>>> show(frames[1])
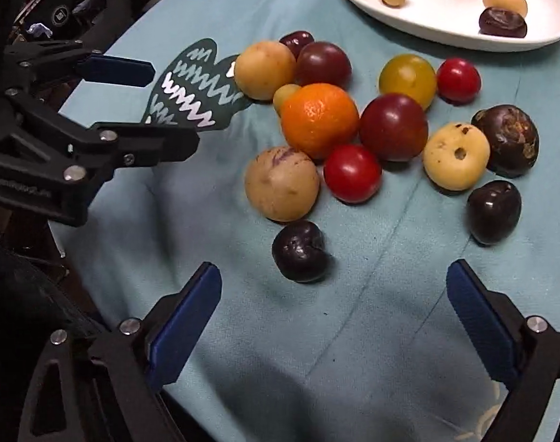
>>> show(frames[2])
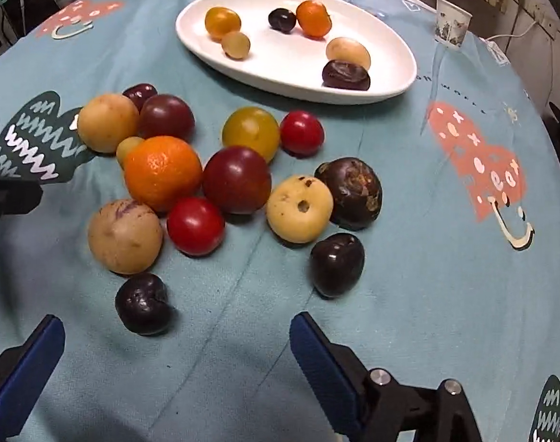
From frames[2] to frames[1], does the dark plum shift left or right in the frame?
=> right
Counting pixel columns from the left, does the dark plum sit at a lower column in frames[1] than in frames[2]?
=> no
